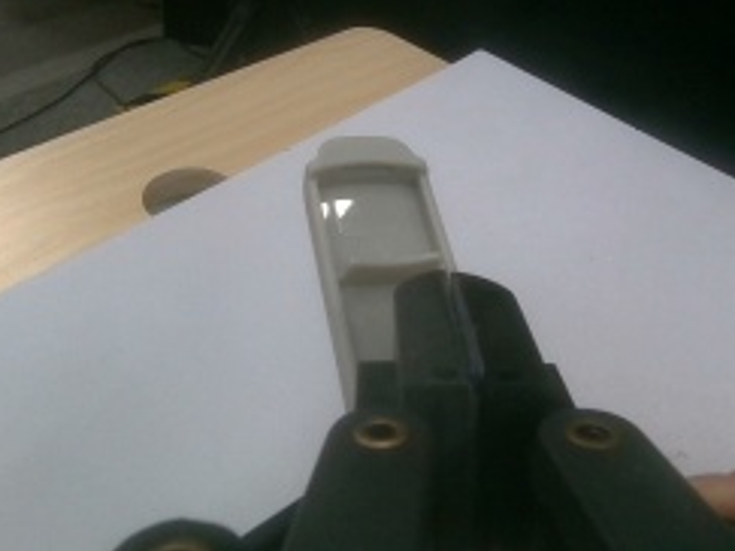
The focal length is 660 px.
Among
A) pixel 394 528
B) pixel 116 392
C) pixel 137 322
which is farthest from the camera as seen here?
pixel 137 322

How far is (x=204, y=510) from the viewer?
0.694 feet

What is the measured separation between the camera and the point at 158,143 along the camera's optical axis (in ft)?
1.233

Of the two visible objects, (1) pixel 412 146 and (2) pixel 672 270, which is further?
(1) pixel 412 146

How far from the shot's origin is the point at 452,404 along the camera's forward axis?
7.9cm

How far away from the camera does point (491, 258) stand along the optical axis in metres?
0.318

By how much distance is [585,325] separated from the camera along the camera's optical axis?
0.296m

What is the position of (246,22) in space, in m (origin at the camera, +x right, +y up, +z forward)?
(-0.246, 0.516, 1.356)

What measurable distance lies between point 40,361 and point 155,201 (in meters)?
0.123

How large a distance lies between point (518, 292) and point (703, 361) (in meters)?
0.088

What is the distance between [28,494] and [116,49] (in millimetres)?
1663

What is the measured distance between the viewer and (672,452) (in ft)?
0.829

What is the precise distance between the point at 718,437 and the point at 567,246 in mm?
116

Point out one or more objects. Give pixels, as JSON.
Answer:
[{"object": "shiny recessed panel", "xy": [376, 219]}]

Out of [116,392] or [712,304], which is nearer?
[116,392]

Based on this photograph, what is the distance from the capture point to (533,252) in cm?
32.6

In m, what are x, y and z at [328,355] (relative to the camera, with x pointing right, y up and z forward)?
(-0.015, -0.032, 0.263)

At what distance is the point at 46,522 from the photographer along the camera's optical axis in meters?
0.201
